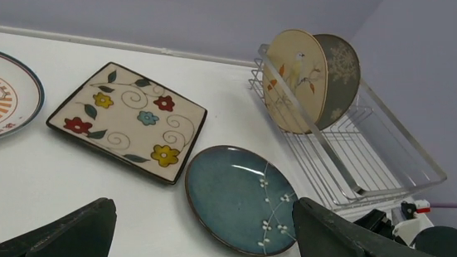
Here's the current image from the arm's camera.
1. Give me the width of the dark teal plate seen at (240, 197), please.
A. 37.0 cm B. 20.9 cm
B
2. Looking at this photo, is the dish rack or the cream bird plate seen at (295, 53) farther from where the picture was taken?
A. the dish rack B. the cream bird plate
A
